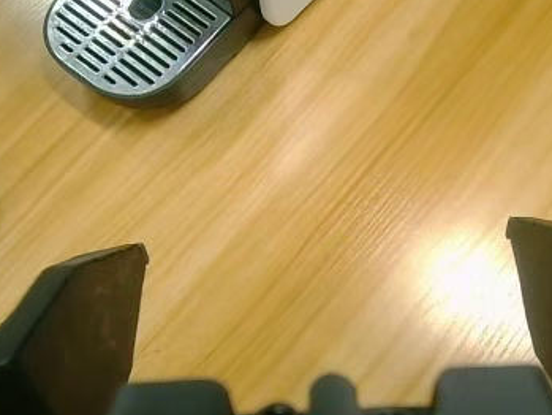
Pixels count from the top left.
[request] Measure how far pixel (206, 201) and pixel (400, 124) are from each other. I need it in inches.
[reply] 4.5 inches
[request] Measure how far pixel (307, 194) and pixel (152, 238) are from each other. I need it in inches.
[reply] 3.3 inches
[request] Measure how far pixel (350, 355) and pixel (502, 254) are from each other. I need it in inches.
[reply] 3.8 inches
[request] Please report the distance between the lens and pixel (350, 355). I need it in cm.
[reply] 22.3 centimeters
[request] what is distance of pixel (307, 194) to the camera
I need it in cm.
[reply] 25.6 centimeters
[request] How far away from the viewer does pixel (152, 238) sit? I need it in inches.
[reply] 10.0 inches
